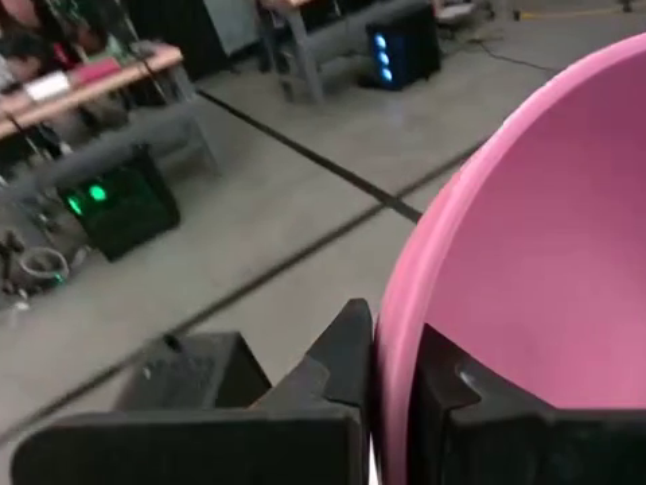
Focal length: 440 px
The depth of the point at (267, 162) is 280 centimetres.
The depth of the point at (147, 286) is 212 centimetres.
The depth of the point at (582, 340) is 13 centimetres.
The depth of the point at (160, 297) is 201 centimetres.
